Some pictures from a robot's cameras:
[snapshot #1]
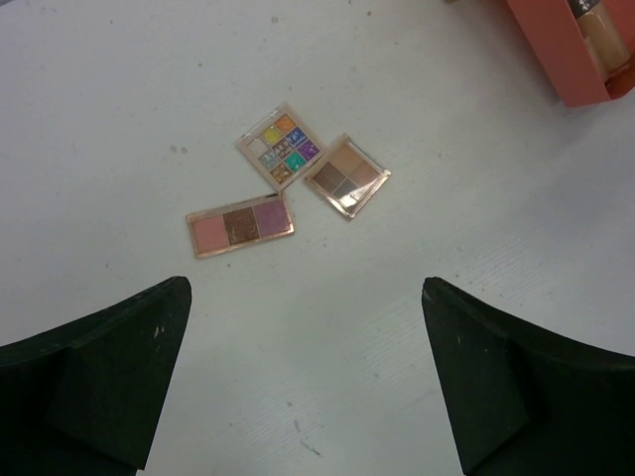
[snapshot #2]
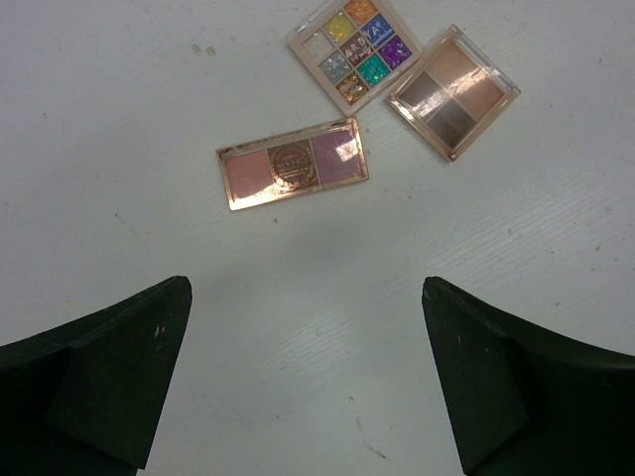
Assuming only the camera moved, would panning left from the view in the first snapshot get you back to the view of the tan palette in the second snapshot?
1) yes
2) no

1

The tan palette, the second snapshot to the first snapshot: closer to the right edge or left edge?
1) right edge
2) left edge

2

